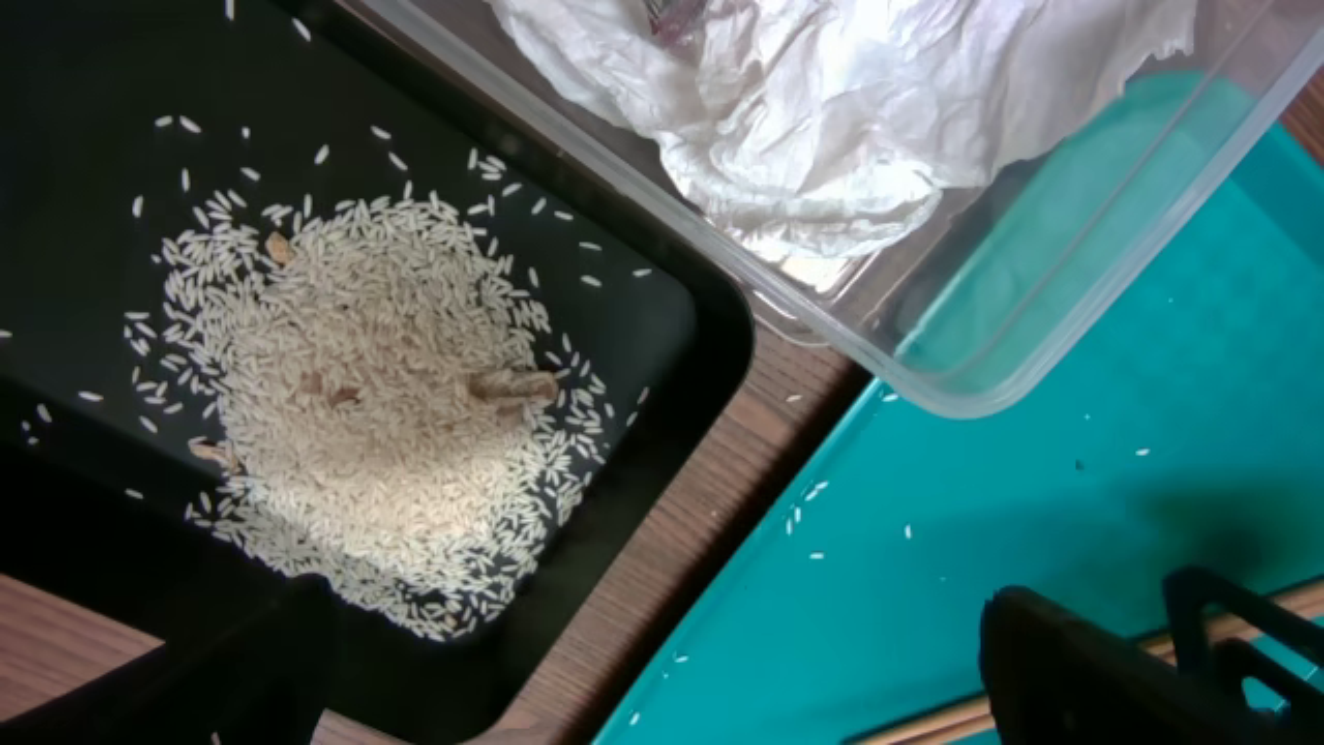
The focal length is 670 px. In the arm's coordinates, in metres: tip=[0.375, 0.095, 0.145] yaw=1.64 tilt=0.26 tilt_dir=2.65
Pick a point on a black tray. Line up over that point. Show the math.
Black tray: at (85, 168)
Where the gripper would land: (603, 371)
Error right in the picture ≈ -0.157 m
Error up in the picture ≈ 0.068 m
Picture right, in the arm's axes = (cos(yaw), sin(yaw)) = (cos(1.64), sin(1.64)) = (-0.069, 0.998)
Picture up, in the arm's axes = (-sin(yaw), cos(yaw)) = (-0.998, -0.069)
Move = error right * picture right + error up * picture up = -0.157 * (-0.069, 0.998) + 0.068 * (-0.998, -0.069) = (-0.057, -0.161) m
New position = tip + move = (0.375, 0.095) + (-0.057, -0.161) = (0.318, -0.066) m
Length of the move = sqrt((-0.057)^2 + (-0.161)^2) = 0.171 m
Lined up to begin with (within 0.02 m)? 0.171 >= 0.02, so no
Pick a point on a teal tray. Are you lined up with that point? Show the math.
Teal tray: at (994, 477)
Where the gripper would land: (603, 371)
Error right in the picture ≈ 0.157 m
Error up in the picture ≈ -0.047 m
Picture right, in the arm's axes = (cos(yaw), sin(yaw)) = (cos(1.64), sin(1.64)) = (-0.069, 0.998)
Picture up, in the arm's axes = (-sin(yaw), cos(yaw)) = (-0.998, -0.069)
Move = error right * picture right + error up * picture up = 0.157 * (-0.069, 0.998) + (-0.047) * (-0.998, -0.069) = (0.036, 0.160) m
New position = tip + move = (0.375, 0.095) + (0.036, 0.160) = (0.411, 0.255) m
Length of the move = sqrt(0.036^2 + 0.160^2) = 0.164 m
Lined up (within 0.02 m)? 0.164 >= 0.02, so no
